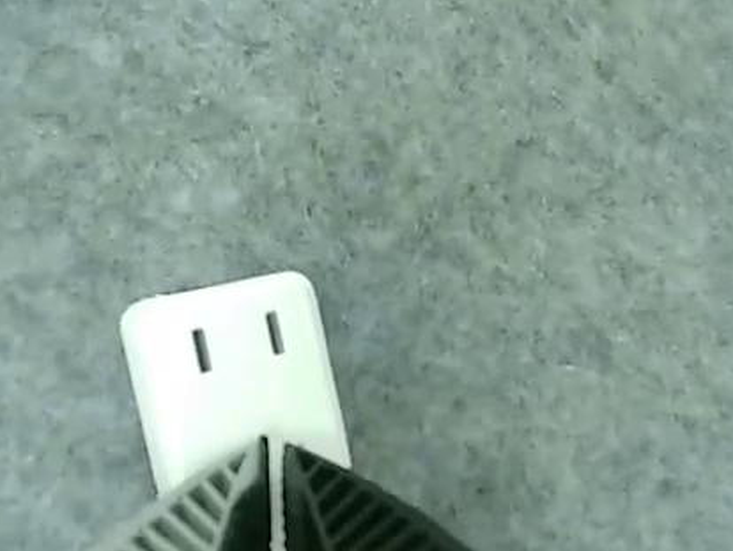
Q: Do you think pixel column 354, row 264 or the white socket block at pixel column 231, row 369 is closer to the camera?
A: white socket block at pixel column 231, row 369
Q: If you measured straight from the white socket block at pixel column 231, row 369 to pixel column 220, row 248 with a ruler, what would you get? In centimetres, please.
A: 2.7
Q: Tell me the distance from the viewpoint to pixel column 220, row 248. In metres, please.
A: 0.156
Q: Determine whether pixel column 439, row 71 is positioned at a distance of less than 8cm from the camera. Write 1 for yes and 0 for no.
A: 0
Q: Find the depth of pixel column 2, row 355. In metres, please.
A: 0.135
